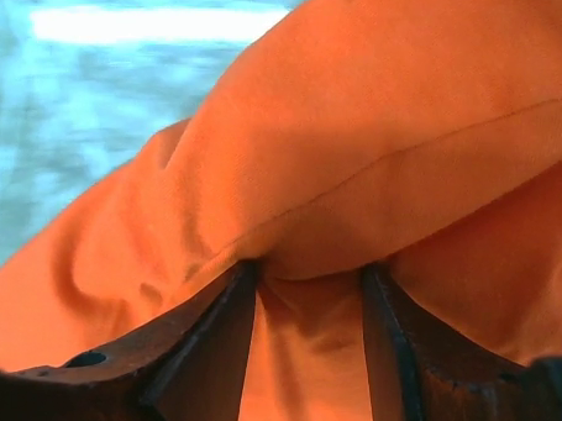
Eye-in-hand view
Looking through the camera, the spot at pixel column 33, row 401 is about 4.5 centimetres away.
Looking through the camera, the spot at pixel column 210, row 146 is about 13.3 centimetres away.
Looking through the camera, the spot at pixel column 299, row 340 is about 15.0 centimetres away.
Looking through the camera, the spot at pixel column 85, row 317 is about 16.4 centimetres away.
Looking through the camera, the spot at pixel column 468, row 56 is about 11.2 centimetres away.
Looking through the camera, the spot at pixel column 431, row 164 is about 12.2 centimetres away.
